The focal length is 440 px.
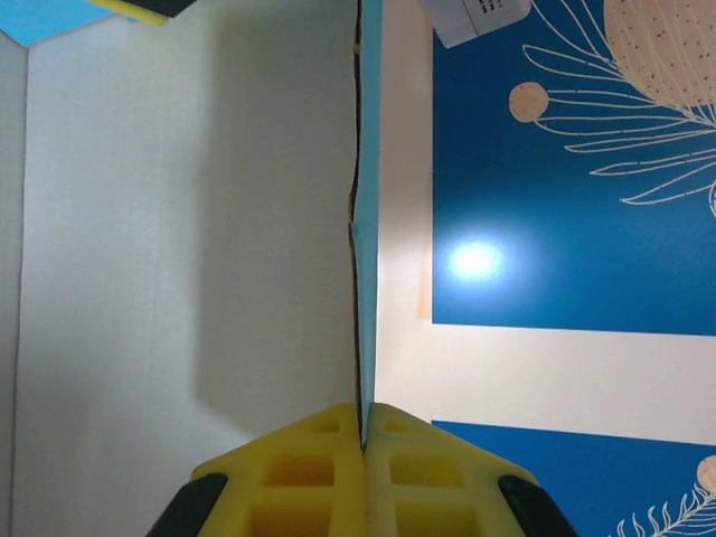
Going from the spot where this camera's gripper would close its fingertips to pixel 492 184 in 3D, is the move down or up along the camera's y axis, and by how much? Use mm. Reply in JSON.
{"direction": "up", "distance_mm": 118}

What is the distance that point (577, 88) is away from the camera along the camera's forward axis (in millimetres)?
401

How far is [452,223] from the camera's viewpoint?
459mm

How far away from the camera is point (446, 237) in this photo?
0.465m

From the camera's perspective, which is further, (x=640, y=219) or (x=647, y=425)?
(x=647, y=425)

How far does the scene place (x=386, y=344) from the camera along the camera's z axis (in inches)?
20.30

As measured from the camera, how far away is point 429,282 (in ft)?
1.584

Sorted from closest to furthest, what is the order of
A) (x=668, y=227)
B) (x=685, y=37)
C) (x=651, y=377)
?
(x=685, y=37) → (x=668, y=227) → (x=651, y=377)

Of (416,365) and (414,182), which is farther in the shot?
(416,365)

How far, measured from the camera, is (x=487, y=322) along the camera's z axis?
0.482m

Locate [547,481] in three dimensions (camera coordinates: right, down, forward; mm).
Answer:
(229, 255, 520)

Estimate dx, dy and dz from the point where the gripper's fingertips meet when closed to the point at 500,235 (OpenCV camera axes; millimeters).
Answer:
(148, -68, 358)

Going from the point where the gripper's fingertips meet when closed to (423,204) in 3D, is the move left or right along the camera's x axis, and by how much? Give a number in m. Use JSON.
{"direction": "right", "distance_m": 0.069}

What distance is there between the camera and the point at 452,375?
509 millimetres

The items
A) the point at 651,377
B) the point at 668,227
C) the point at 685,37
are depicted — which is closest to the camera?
the point at 685,37

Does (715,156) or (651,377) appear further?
(651,377)

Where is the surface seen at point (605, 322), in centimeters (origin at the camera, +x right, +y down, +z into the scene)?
(26.0, 5.7, 45.5)

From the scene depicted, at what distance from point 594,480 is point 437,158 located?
0.413 metres

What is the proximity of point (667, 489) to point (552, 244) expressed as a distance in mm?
315

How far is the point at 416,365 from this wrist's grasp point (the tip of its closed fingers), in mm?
435

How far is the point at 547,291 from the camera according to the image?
1.502ft

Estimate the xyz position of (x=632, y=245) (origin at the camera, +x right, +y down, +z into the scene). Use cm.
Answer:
(27.2, -2.3, 42.8)

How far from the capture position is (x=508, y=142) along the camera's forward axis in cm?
42.6

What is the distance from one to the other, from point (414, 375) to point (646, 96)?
1.193ft

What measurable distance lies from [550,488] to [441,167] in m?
0.402

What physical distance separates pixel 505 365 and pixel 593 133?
0.837 ft

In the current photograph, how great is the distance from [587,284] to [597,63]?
21.0 cm
